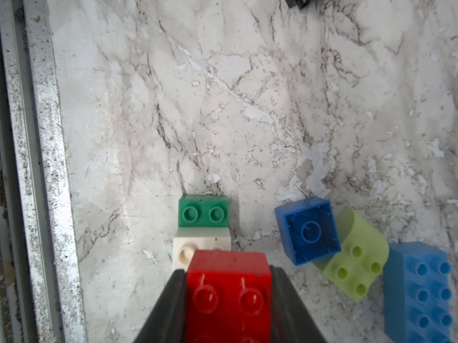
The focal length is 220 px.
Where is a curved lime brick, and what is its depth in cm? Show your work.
Position in the image: (355, 266)
Opposite edges: (331, 280), (375, 229)
Span in pixels = √((375 - 331)² + (280 - 229)²) = 67 px
True span ≈ 4.5 cm
Depth = focal length · true span / span in pixels = 220 · 4.5 / 67 = 14.8 cm
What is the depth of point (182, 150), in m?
0.160
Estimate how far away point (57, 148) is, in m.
0.171
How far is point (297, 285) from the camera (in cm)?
16.5
